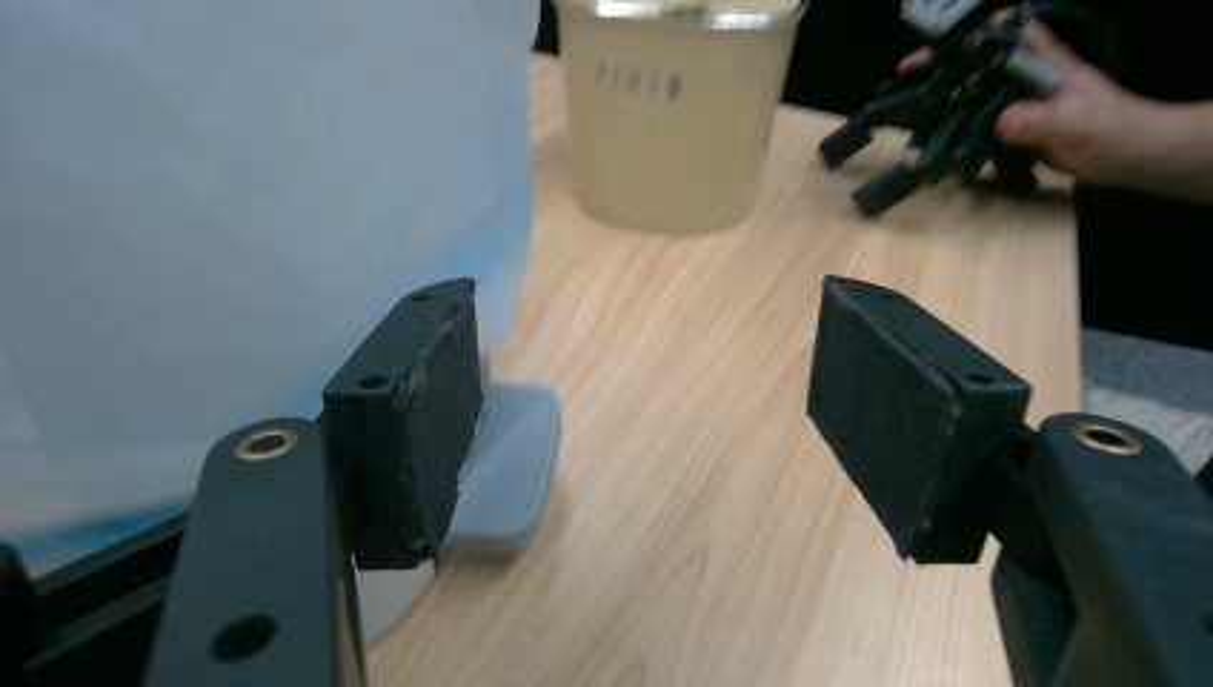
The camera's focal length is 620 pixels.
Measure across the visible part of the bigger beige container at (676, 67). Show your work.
True span ≈ 12.2 cm
Edge pixels: (567, 115), (770, 115)
Apparent span = 770 − 567 = 203 px
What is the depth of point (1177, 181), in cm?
39.8
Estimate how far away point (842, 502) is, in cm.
25.0
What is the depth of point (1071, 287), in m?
0.38
